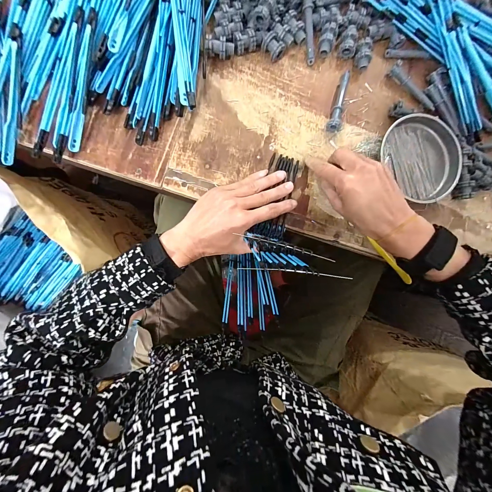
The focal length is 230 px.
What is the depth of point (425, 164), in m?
0.346
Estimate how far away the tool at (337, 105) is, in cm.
33.8
